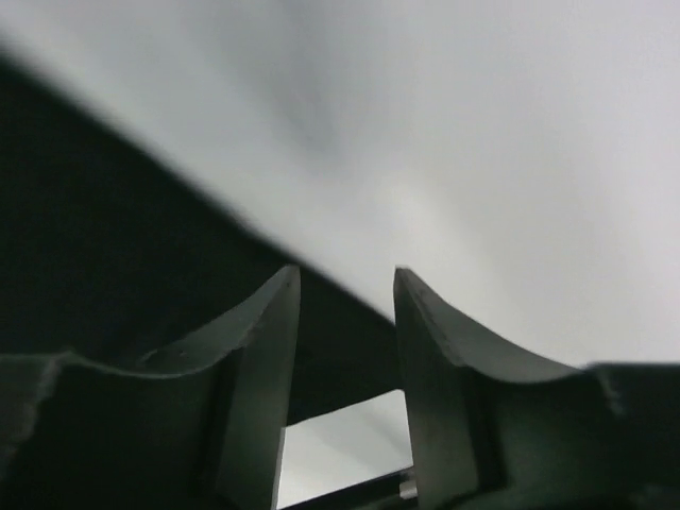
point (x=277, y=137) observed depth	8 in
point (x=242, y=122) depth from viewpoint	8 in
point (x=123, y=235) depth estimate	9 in
